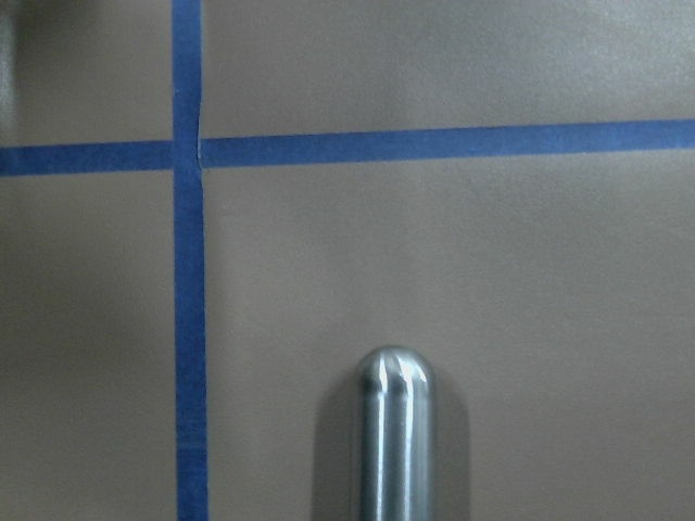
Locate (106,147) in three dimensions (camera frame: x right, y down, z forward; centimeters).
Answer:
(-7.8, -3.8, 16.4)

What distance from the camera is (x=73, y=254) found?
0.162 meters

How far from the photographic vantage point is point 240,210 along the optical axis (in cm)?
16.2

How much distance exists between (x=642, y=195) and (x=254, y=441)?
5.70 inches

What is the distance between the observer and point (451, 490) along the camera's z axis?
0.155 m

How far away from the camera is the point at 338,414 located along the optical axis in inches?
6.18

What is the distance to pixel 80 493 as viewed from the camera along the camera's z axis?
15.6 cm

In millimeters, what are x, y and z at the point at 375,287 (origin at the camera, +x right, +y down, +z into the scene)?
(9, 7, 160)

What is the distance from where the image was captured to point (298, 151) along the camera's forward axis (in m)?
0.163

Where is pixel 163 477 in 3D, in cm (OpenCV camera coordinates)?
(-5.7, 6.6, 15.6)

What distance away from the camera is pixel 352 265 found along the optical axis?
0.160m

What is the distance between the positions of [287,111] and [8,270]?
0.339ft

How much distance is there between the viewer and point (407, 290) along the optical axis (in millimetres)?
160

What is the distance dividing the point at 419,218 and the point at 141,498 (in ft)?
0.404

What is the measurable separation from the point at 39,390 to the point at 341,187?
0.115 m

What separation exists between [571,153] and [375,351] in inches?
3.52

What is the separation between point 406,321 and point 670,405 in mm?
86

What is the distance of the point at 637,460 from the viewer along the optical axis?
0.508 ft
